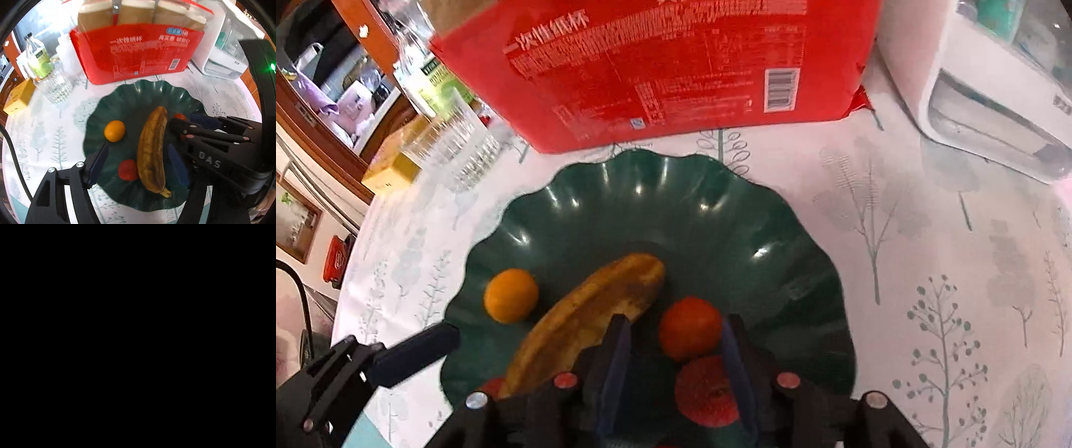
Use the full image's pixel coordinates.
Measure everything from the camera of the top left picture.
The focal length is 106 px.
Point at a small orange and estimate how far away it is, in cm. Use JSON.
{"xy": [114, 131], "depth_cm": 15.8}
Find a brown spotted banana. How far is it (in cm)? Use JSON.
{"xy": [152, 151], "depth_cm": 12.8}
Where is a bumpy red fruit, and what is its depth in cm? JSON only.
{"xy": [128, 169], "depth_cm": 13.0}
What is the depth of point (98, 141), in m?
0.16
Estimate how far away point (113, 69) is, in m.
0.20
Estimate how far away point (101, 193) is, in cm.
13.6
